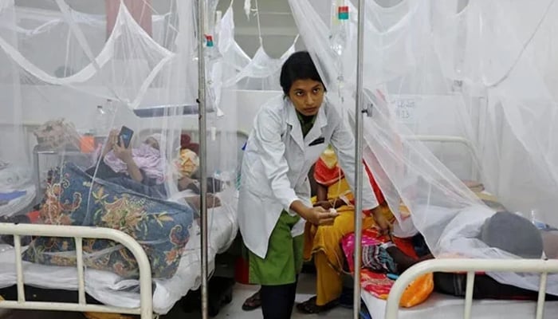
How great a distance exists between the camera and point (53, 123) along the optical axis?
6.63ft

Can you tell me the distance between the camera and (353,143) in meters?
2.19

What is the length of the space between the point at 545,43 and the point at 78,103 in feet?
5.75

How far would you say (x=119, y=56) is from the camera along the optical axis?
1.99 metres

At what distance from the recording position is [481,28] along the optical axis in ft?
6.05

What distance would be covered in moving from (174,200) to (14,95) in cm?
80

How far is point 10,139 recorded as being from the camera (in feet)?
6.82

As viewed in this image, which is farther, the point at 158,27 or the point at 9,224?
the point at 158,27

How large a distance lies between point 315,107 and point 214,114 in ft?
2.64

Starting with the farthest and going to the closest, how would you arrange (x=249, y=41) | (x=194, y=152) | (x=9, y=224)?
(x=249, y=41) > (x=194, y=152) > (x=9, y=224)

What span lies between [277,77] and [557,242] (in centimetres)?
227

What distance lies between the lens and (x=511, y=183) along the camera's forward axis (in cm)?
211

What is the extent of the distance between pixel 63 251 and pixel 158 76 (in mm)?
721

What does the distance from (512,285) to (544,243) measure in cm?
20

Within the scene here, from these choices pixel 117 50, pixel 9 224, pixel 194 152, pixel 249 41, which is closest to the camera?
pixel 9 224

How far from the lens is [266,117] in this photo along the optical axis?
213cm

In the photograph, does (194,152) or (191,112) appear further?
(194,152)

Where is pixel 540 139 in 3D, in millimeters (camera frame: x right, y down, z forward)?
(945, -70, 1854)

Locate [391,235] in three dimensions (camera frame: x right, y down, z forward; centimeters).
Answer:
(46, 31, 210)

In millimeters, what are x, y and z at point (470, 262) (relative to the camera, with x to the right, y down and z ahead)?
(543, 292, 1455)

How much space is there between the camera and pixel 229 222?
8.80 feet

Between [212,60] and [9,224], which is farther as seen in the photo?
[212,60]

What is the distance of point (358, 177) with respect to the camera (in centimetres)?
179
